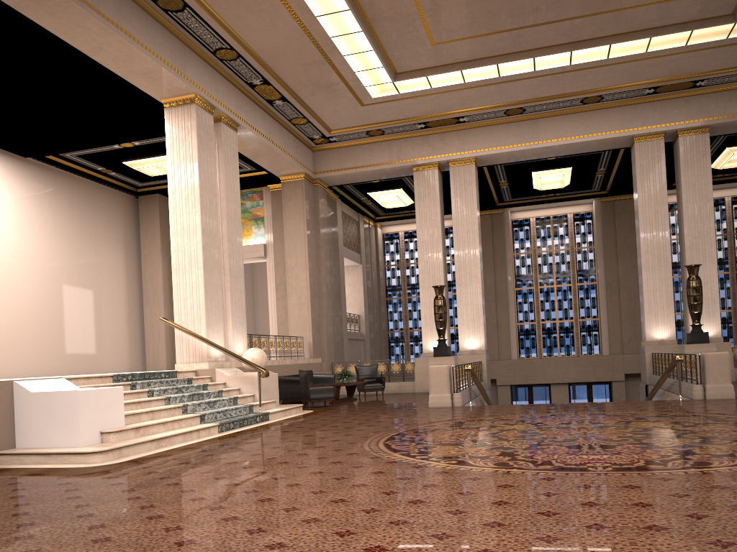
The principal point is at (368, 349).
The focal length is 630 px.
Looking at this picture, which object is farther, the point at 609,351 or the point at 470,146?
the point at 609,351

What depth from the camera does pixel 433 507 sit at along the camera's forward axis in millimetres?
4181

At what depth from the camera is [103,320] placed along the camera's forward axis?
58.8 ft

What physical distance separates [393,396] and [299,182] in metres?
6.70

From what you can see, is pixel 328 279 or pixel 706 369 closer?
pixel 706 369

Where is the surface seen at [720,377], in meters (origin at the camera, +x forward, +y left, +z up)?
(10.94, -6.06, -0.50)

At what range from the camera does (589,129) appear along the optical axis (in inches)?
645

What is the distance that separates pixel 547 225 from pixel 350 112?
10.7 metres

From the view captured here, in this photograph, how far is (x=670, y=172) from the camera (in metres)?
19.9

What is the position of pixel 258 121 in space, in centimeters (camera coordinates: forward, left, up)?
(1493, 260, 537)

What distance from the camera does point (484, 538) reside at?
11.2 ft

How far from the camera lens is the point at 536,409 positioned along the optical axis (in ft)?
35.3

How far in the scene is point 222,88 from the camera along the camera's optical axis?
43.6 feet

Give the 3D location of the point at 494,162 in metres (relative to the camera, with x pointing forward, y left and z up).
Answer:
(17.81, -3.55, 5.25)

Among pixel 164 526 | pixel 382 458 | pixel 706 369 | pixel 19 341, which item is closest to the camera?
pixel 164 526

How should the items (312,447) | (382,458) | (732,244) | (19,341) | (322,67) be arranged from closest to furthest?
(382,458), (312,447), (322,67), (19,341), (732,244)

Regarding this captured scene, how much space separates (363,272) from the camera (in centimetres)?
2336

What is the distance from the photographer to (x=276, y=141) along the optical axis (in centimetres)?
1595

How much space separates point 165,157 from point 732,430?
46.8 feet

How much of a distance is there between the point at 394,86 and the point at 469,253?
16.0ft

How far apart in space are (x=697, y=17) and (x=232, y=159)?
389 inches

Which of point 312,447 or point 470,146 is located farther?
point 470,146

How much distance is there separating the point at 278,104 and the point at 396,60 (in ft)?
10.5
